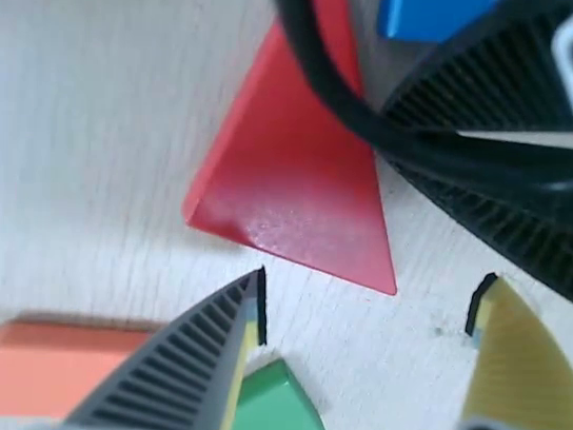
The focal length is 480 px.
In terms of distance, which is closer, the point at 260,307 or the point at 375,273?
the point at 260,307

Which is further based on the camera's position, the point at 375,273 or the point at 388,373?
the point at 388,373

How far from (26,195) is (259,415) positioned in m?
0.094

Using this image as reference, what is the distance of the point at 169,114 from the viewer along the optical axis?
111mm

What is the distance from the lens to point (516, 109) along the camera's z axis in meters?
0.081

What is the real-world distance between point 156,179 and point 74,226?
0.022 metres

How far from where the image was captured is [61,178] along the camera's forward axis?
11.1 centimetres

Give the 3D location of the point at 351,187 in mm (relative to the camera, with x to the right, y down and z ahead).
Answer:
(17, -8, 129)

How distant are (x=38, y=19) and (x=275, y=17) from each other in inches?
1.91

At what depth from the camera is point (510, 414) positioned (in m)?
0.079

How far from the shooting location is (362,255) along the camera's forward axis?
0.461 ft

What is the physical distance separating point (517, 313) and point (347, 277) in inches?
1.94

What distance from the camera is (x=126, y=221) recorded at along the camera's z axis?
0.120 m

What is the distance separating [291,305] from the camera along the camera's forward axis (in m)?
0.145

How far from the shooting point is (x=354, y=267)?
14.1 centimetres

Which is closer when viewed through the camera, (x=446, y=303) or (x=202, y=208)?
(x=202, y=208)

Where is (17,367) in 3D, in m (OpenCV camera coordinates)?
(-0.072, 0.041, 0.129)
